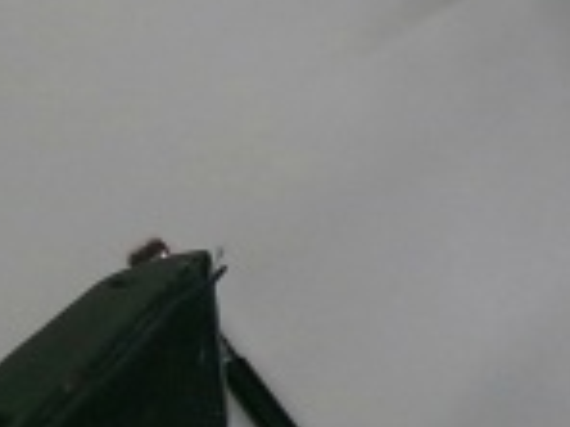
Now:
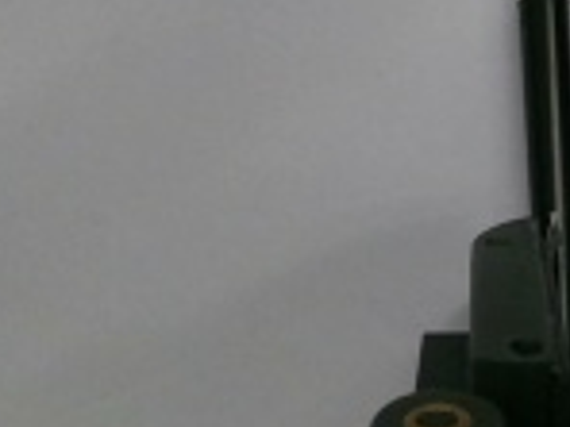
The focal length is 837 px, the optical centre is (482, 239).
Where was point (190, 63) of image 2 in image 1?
hidden
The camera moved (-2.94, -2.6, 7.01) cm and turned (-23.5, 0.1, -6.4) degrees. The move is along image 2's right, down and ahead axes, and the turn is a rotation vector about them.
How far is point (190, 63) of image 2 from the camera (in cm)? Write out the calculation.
In image 1: hidden, so can't triangulate
Depth by eye ≈ 11.8 cm
